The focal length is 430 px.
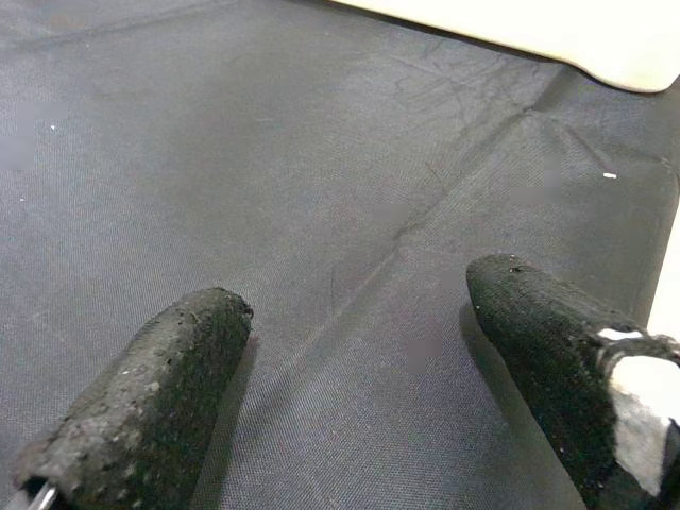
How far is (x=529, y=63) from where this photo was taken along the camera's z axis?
0.26 m

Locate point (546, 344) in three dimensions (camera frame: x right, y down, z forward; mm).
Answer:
(34, 15, 71)

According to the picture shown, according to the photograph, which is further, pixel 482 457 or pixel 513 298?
pixel 482 457

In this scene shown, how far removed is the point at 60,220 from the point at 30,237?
1.0 centimetres

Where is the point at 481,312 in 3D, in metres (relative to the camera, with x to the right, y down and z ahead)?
(0.031, 0.013, 0.095)

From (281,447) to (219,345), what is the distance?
1.35 inches

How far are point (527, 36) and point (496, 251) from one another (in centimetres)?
19.0

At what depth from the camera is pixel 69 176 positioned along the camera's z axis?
160 millimetres

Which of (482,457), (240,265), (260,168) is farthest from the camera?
(260,168)

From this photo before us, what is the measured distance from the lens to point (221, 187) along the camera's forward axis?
16.2cm

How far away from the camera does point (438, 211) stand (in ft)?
0.53

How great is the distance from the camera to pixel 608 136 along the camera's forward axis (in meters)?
0.21

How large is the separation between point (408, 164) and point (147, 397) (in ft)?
0.47

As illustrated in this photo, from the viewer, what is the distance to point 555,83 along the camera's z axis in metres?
0.24

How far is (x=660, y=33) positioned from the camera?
0.24 metres

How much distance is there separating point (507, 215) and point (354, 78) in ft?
0.37

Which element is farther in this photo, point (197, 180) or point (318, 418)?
point (197, 180)

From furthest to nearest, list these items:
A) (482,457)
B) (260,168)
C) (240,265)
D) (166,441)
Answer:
(260,168)
(240,265)
(482,457)
(166,441)

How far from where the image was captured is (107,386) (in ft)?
0.20

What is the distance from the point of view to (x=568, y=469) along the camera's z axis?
70 millimetres

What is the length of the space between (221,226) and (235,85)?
97mm

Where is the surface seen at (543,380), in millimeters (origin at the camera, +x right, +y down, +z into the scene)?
(34, 22, 73)
